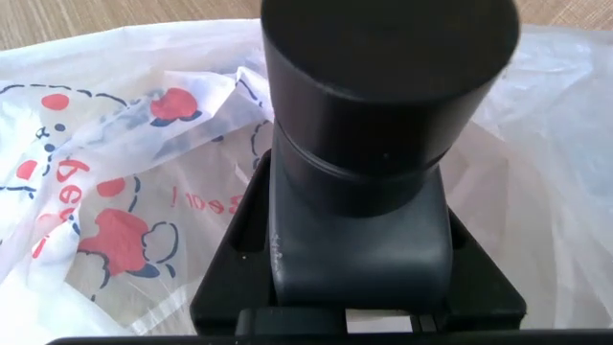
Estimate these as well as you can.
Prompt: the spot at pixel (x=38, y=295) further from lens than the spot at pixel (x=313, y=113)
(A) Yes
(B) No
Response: A

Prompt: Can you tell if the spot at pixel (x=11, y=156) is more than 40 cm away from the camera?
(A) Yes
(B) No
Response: B

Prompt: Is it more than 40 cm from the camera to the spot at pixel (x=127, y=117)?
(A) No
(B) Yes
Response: A

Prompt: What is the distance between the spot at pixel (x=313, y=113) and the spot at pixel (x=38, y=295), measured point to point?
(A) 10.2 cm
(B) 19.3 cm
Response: B

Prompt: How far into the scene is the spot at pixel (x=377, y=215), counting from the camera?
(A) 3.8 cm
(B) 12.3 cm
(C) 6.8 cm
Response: C

